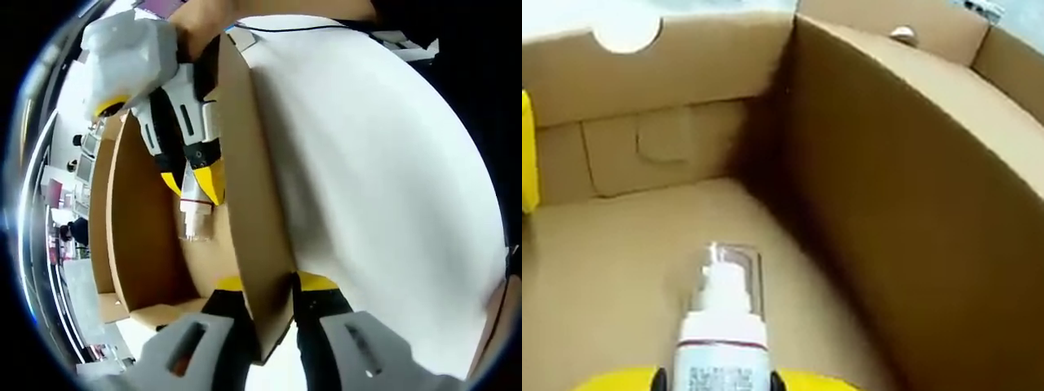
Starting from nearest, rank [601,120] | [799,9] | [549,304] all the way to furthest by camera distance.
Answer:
1. [549,304]
2. [601,120]
3. [799,9]

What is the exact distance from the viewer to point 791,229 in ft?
0.601

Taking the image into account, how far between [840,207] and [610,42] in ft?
0.385

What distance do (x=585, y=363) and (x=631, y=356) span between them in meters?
0.018

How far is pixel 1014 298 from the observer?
88 mm

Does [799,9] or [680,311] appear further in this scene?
[799,9]

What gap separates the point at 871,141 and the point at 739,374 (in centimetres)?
9.2

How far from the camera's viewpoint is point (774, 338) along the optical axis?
0.137m

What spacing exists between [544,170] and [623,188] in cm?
4.1

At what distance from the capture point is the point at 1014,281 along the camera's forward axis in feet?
0.289

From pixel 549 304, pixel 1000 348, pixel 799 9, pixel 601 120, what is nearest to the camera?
pixel 1000 348

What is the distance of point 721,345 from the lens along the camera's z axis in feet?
0.344

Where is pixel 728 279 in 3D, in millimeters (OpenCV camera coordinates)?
(-19, 30, 130)

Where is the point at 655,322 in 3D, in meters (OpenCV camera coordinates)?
(-0.047, 0.049, 0.131)

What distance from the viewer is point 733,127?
0.182 meters

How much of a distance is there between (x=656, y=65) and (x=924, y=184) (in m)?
0.113

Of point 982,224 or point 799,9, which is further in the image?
point 799,9

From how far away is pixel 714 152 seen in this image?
18.7 centimetres

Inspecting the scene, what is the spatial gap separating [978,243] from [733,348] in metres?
0.079

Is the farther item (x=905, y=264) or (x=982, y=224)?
(x=905, y=264)

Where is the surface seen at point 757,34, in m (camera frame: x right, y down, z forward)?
(-0.009, -0.072, 0.158)

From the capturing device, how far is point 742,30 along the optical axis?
0.505ft

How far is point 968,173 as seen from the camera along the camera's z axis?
0.329 ft
